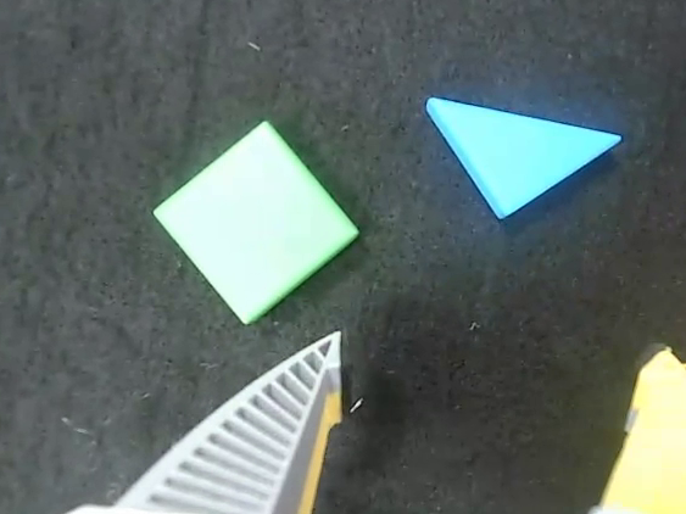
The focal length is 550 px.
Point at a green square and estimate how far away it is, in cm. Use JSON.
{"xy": [256, 219], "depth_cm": 13.2}
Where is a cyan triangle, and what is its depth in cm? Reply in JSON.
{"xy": [517, 162], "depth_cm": 13.3}
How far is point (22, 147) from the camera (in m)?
0.141
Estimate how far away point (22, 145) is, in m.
0.141
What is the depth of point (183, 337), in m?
0.141
